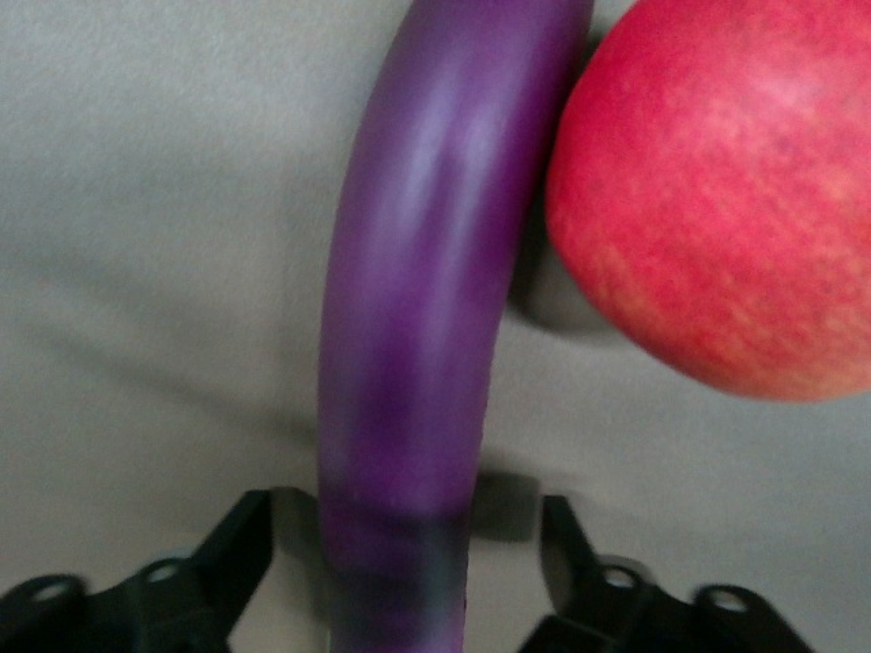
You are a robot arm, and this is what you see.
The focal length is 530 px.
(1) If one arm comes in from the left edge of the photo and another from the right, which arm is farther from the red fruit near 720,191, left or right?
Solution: Left
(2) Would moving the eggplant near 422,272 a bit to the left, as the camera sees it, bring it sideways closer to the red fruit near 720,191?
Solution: No
